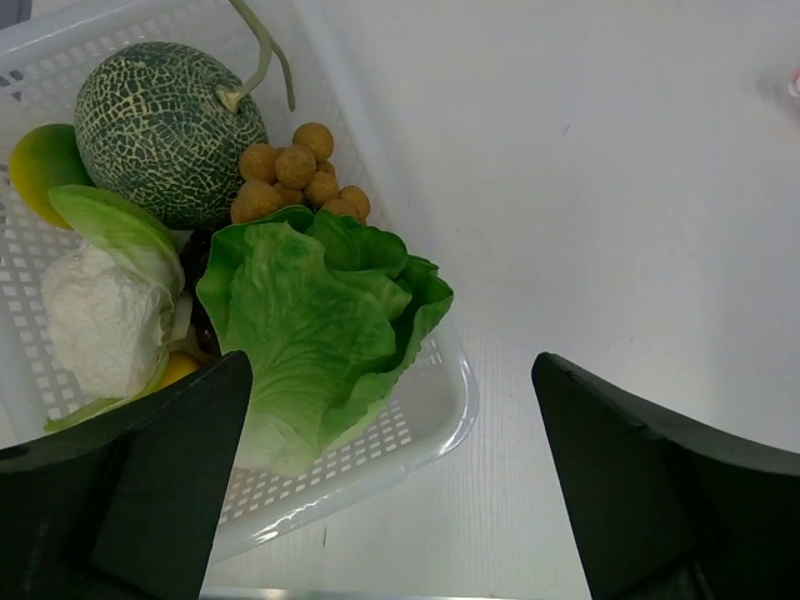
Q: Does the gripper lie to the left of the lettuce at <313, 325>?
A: No
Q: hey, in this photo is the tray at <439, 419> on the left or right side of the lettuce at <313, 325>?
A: Right
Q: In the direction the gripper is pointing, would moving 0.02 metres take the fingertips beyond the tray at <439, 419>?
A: No
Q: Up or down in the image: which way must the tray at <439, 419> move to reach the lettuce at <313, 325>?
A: Up
